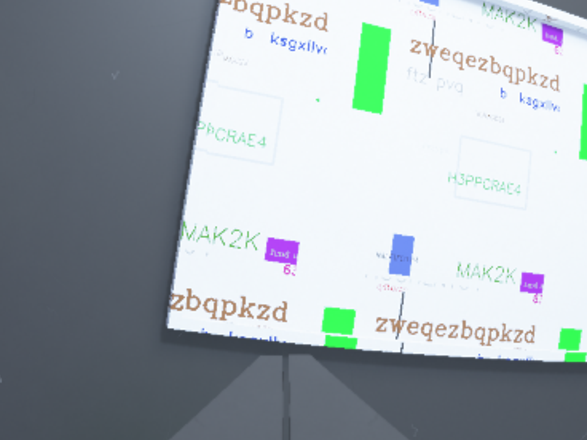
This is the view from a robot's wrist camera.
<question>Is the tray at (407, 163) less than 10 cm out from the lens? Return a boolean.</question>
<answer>false</answer>
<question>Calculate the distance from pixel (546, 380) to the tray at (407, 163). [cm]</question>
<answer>15.7 cm or so.</answer>
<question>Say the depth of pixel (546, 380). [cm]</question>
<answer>Maybe 37.5 cm.</answer>
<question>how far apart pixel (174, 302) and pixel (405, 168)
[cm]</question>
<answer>Somewhere around 13.7 cm.</answer>
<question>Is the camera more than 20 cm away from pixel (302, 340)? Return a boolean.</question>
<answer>true</answer>
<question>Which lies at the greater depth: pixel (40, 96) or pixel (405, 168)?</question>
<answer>I think pixel (405, 168).</answer>
